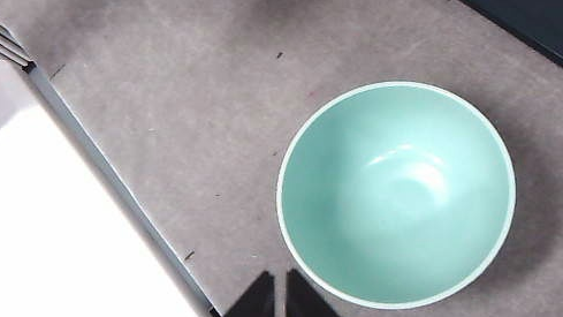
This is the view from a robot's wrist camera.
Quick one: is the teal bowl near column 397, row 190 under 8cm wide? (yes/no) No.
